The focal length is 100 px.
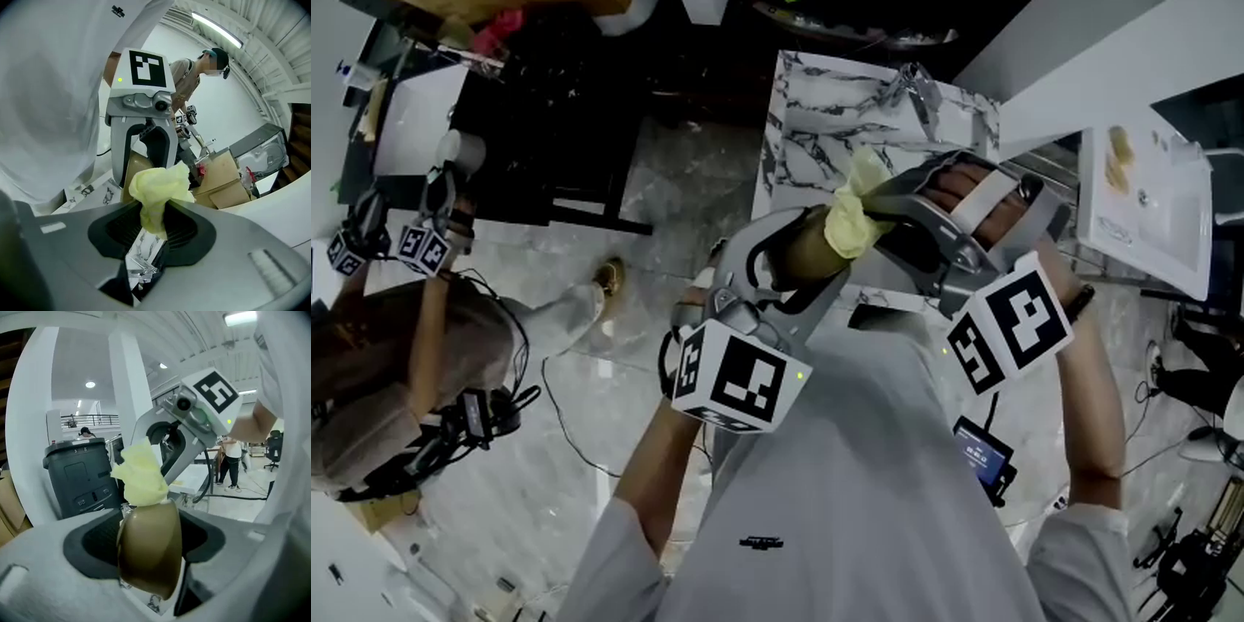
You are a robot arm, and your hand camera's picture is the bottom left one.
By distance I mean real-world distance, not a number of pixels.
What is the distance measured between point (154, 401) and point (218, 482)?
6542 millimetres

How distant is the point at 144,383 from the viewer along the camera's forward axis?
0.632 meters

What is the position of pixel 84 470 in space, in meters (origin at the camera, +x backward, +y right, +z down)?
(-0.638, -0.554, 0.032)

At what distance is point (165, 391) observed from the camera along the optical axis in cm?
510.2

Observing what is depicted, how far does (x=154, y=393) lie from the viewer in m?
5.635

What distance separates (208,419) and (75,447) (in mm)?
814

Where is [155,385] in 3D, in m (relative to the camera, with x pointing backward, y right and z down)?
(-4.885, 0.090, -5.110)

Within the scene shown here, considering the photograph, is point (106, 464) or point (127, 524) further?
point (106, 464)

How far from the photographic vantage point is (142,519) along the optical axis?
3.46 inches

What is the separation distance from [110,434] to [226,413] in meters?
6.212

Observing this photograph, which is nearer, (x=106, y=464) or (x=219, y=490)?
(x=106, y=464)

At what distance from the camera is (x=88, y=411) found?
444.6 centimetres

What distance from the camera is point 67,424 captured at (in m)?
3.678

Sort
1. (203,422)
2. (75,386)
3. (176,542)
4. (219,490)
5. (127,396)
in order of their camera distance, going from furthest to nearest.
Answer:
(75,386) > (219,490) > (127,396) > (203,422) > (176,542)

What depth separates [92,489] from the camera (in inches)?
27.12

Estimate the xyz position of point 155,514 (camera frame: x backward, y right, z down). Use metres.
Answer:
(-0.093, 0.001, 0.050)

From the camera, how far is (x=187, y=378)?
0.330 ft

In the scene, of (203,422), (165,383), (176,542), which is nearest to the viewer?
(176,542)

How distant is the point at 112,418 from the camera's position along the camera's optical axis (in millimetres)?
5392

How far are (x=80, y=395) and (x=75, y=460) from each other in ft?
17.819

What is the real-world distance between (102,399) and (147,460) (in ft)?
20.786

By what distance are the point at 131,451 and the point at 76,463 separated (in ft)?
2.490

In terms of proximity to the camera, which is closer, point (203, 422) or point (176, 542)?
point (176, 542)
